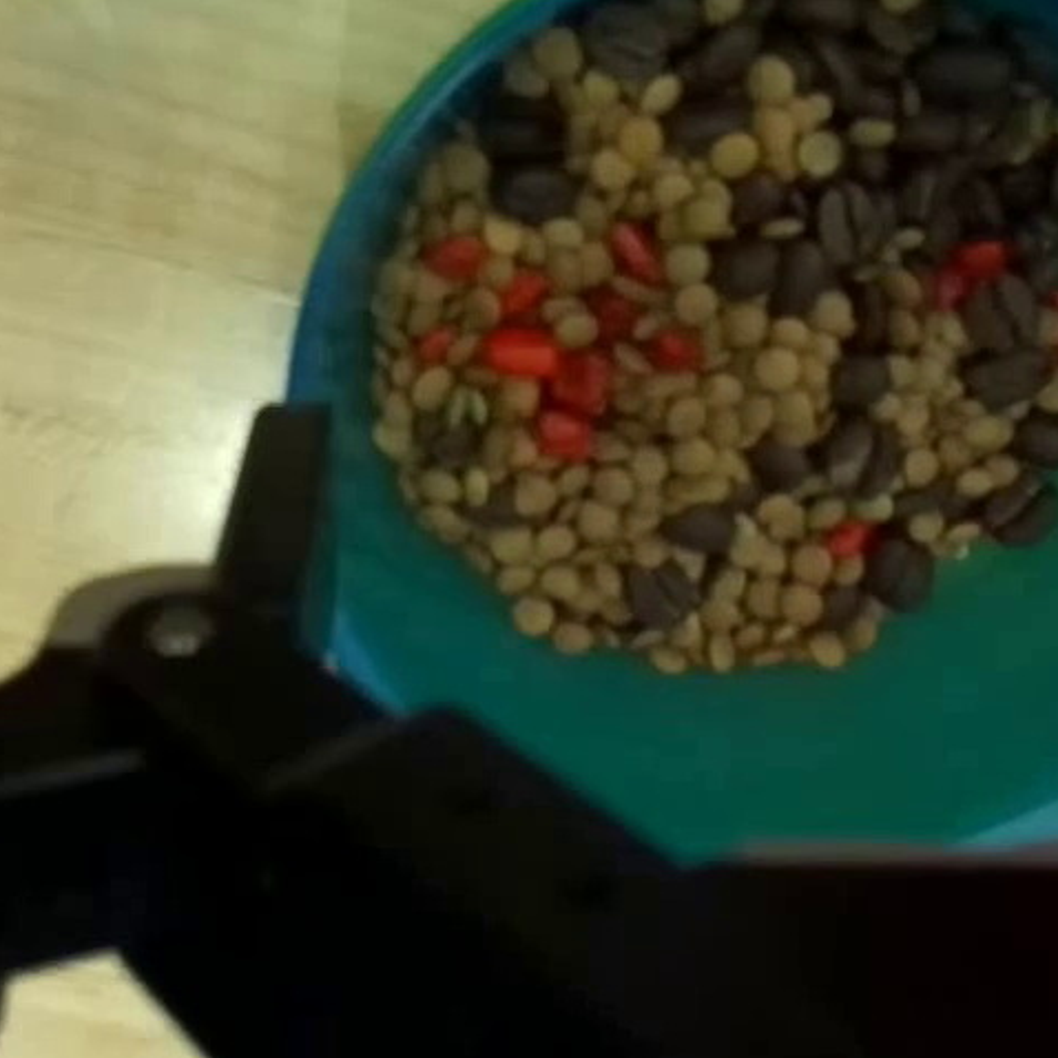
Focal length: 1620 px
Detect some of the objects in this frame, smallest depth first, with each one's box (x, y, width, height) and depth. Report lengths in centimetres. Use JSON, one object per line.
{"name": "dark coffee bean", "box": [582, 2, 91, 87], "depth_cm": 18.9}
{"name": "dark coffee bean", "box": [680, 15, 81, 78], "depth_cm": 19.1}
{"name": "dark coffee bean", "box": [664, 95, 86, 62], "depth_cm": 19.2}
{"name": "dark coffee bean", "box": [914, 44, 102, 60], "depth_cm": 19.5}
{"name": "dark coffee bean", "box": [489, 166, 91, 60], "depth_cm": 19.6}
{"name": "dark coffee bean", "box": [713, 239, 68, 62], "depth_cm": 20.0}
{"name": "dark coffee bean", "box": [770, 239, 62, 80], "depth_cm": 20.0}
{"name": "dark coffee bean", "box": [830, 354, 62, 55], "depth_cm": 20.8}
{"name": "dark coffee bean", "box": [819, 416, 55, 78], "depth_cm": 21.1}
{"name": "dark coffee bean", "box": [958, 350, 93, 62], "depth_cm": 21.2}
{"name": "dark coffee bean", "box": [660, 502, 77, 54], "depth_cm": 21.2}
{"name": "dark coffee bean", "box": [624, 562, 75, 69], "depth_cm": 21.8}
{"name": "dark coffee bean", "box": [863, 536, 73, 77], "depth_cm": 22.1}

